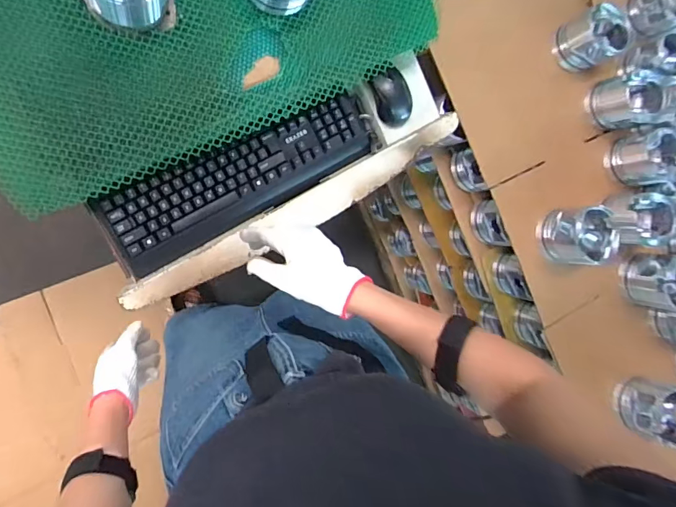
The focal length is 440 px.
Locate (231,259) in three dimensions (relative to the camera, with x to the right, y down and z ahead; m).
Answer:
(-0.173, 0.007, 0.686)

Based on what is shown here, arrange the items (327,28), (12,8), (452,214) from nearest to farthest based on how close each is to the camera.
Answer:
(12,8), (327,28), (452,214)

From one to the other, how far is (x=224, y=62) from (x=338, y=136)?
0.23 meters

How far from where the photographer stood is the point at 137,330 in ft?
2.02

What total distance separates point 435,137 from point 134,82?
0.52 metres

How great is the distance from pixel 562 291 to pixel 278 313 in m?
0.71

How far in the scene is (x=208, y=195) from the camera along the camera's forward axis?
26.00 inches

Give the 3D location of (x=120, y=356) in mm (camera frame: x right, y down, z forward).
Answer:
(-290, 135, 565)

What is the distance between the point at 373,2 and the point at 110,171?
1.542ft

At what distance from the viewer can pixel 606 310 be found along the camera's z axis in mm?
1134

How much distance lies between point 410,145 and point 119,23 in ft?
1.64

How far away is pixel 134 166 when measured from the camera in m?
0.55

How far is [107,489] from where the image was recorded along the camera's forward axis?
421mm

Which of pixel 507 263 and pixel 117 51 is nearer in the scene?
pixel 117 51

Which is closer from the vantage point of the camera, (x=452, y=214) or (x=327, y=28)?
(x=327, y=28)

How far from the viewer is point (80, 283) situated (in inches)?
42.45

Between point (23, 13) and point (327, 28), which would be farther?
point (327, 28)

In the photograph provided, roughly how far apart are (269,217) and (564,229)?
0.60 metres

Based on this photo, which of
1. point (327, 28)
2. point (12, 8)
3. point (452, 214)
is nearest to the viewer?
point (12, 8)

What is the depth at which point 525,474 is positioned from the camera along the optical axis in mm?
257

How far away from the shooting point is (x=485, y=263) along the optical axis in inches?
43.35

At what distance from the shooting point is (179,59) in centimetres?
55.2

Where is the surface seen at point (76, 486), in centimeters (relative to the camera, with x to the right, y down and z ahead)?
(-24.8, 21.8, 41.1)
